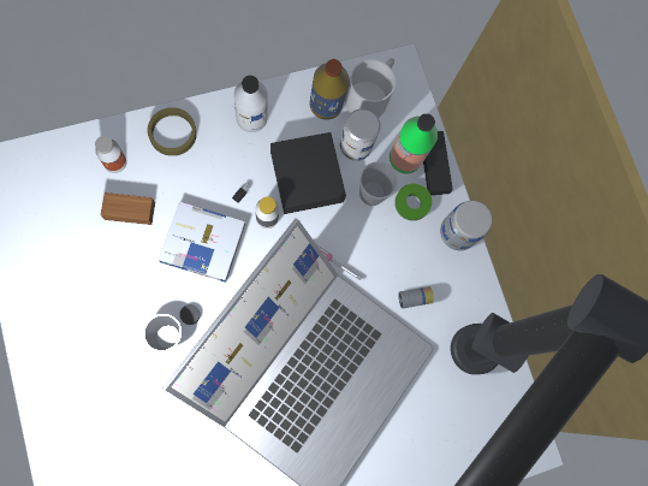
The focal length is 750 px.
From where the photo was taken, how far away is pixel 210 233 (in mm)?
1415

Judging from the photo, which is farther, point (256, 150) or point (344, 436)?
point (256, 150)

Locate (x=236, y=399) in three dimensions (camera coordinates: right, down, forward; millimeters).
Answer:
(-155, 278, 1353)

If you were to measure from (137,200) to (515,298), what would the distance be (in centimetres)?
99.8

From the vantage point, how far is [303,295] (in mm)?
1372

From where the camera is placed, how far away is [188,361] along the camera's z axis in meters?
1.204

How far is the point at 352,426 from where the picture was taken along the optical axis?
4.527ft

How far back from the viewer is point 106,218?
4.651ft

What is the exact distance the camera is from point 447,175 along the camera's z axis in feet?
4.840

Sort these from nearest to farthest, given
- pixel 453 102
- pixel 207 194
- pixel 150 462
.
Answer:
pixel 150 462 → pixel 207 194 → pixel 453 102

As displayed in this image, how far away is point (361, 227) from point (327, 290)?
0.469 ft

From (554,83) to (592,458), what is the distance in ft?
3.890

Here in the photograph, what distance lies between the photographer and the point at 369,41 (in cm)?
229.7

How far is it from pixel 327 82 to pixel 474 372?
60.2 cm

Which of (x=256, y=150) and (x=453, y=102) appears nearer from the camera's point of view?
(x=256, y=150)

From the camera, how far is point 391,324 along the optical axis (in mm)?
1423

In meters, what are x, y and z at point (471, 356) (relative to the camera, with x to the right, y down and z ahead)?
(0.270, 0.207, 1.370)
